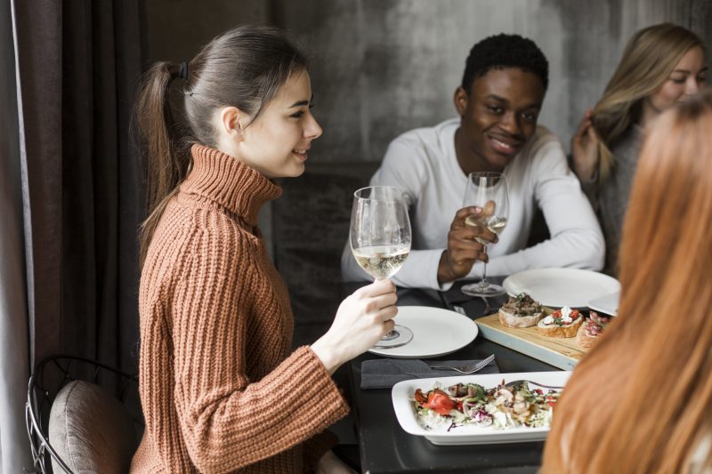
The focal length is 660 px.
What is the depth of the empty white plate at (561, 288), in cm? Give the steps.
Opposite edges: (502, 285), (619, 288)
Physical span ≈ 30.9 cm
Span in pixels = √((619 − 502)² + (288 − 285)²) = 117 px
Distance = focal length × physical span / span in pixels = 660 × 30.9 / 117 = 174.3 cm
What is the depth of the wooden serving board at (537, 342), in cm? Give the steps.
Opposite edges: (475, 322), (583, 355)
Physical span ≈ 22.7 cm
Span in pixels = √((583 − 475)² + (355 − 322)²) = 113 px
Distance = focal length × physical span / span in pixels = 660 × 22.7 / 113 = 132.6 cm
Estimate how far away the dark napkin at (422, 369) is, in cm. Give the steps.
Opposite edges: (360, 375), (498, 368)
Physical span ≈ 25.6 cm
Span in pixels = √((498 − 360)² + (375 − 368)²) = 138 px
Distance = focal length × physical span / span in pixels = 660 × 25.6 / 138 = 122.4 cm
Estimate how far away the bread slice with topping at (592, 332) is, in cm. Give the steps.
Opposite edges: (601, 315), (580, 346)
Physical span ≈ 7.4 cm
Span in pixels = √((601 − 580)² + (346 − 315)²) = 37 px
Distance = focal length × physical span / span in pixels = 660 × 7.4 / 37 = 132.0 cm
